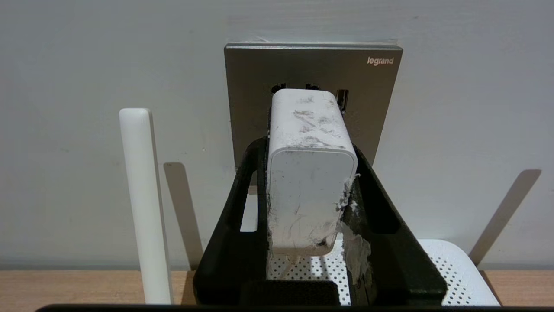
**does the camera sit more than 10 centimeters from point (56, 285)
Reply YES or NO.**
YES

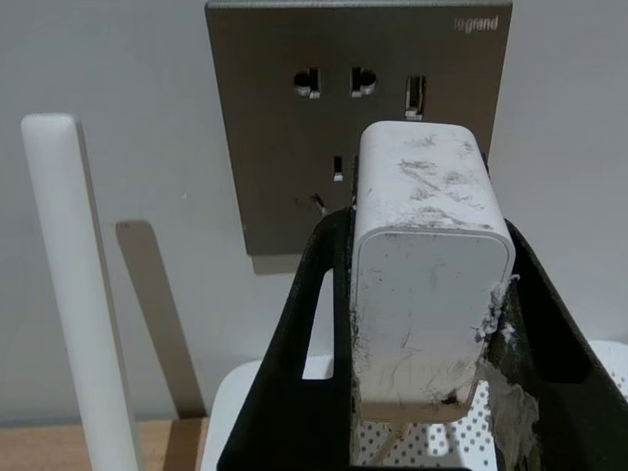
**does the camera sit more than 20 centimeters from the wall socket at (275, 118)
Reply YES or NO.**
NO

